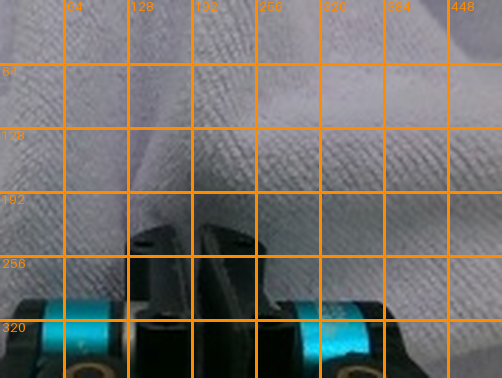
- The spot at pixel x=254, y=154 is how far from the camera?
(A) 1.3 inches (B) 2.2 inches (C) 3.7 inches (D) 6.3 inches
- C
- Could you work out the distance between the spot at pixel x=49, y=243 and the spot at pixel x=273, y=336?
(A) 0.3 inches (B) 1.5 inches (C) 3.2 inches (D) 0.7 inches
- B
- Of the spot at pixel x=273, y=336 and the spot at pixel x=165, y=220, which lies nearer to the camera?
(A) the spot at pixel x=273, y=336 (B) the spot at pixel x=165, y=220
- A
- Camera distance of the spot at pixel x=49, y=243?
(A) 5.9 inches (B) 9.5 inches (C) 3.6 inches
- C
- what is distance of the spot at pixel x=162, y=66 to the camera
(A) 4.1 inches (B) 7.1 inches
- A
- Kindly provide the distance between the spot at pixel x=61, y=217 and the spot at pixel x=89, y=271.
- 0.4 inches
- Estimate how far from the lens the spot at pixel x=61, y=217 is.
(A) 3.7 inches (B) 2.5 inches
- A
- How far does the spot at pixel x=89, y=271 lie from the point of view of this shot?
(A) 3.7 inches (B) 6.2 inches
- A
